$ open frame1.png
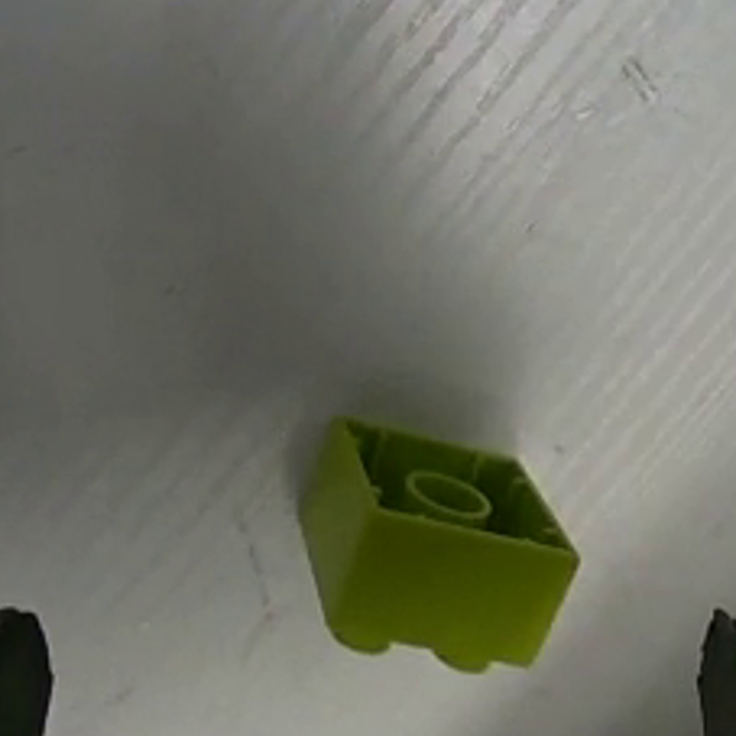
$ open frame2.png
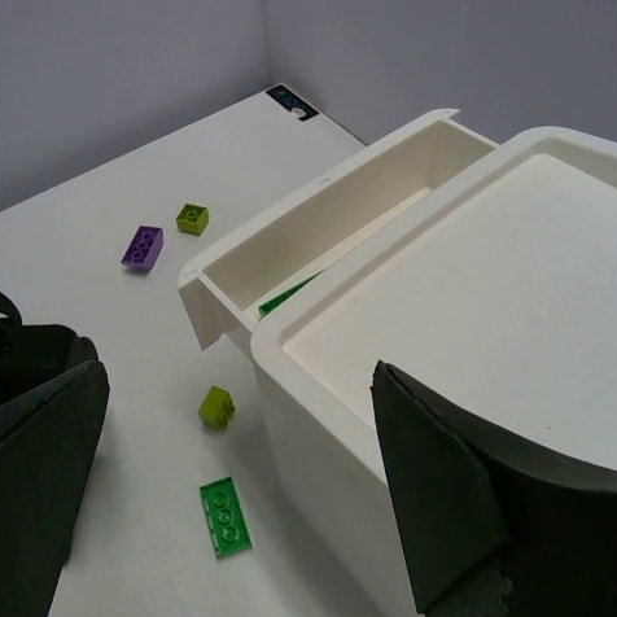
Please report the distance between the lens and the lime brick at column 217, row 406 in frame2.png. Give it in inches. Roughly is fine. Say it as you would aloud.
nineteen inches
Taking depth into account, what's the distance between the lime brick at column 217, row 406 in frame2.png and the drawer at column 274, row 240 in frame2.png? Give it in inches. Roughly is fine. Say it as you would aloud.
eight inches
